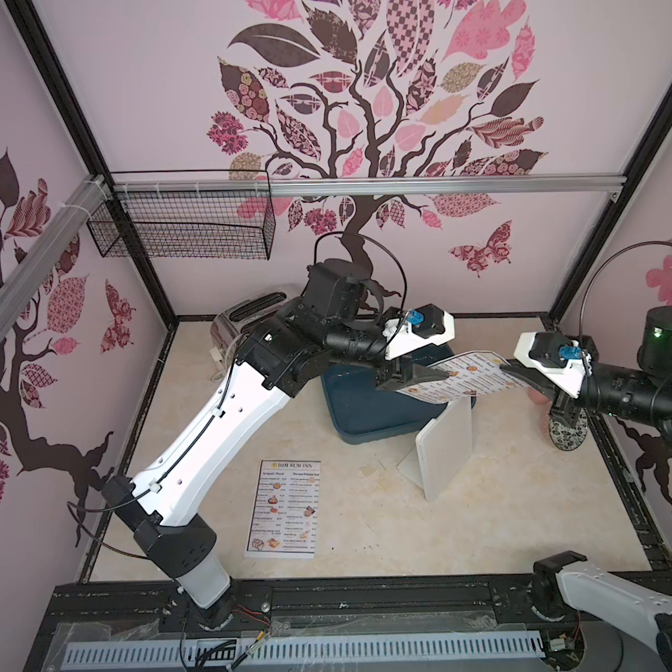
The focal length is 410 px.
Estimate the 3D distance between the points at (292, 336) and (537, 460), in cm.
74.0
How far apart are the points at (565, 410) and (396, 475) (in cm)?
52.5
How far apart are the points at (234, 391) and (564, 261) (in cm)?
108.0
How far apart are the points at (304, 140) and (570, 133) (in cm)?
58.2
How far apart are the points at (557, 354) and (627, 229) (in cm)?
79.7
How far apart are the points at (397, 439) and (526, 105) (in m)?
0.769
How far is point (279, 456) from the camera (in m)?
0.956
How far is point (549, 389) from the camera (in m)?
0.475
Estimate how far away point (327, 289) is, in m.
0.446
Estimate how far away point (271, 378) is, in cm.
42.7
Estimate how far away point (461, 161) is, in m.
0.926
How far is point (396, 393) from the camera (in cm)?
68.5
